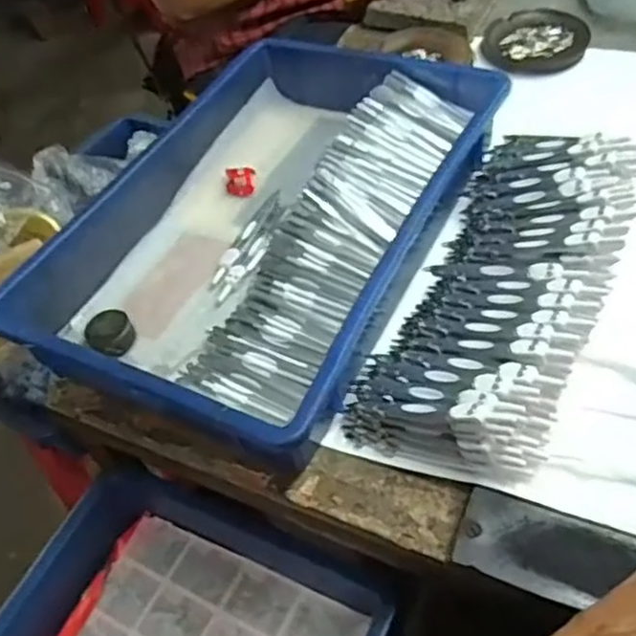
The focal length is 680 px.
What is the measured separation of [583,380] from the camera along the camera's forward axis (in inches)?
19.35

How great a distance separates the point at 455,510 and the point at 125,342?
298 millimetres

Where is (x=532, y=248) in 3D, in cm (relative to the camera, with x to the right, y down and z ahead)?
(16.4, -5.4, 51.3)

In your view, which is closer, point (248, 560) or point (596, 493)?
point (596, 493)

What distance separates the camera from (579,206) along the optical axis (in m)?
0.528

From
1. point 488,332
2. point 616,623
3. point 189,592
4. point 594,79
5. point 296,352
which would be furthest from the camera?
point 594,79

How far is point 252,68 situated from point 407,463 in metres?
0.493

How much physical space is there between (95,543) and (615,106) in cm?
83.7

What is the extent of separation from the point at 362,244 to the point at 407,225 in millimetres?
49

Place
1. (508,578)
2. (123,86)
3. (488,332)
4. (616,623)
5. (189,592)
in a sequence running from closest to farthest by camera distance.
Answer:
(616,623) < (508,578) < (488,332) < (189,592) < (123,86)

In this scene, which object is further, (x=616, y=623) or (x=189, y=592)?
(x=189, y=592)

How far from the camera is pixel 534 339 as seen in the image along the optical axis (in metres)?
0.452

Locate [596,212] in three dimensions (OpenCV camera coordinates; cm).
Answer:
(21.2, -8.0, 50.8)

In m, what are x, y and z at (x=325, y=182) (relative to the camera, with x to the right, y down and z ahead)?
(0.007, -0.119, 0.593)

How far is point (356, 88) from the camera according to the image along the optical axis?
75.2cm

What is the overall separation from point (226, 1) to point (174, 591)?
837mm

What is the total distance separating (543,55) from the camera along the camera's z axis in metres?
0.798

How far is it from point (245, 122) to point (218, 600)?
499 mm

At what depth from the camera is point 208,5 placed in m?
1.026

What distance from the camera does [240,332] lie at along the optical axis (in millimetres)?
545

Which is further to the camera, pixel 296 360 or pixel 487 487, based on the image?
pixel 296 360

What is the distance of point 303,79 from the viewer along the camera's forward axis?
77.5cm

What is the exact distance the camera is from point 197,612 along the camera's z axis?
60.3cm
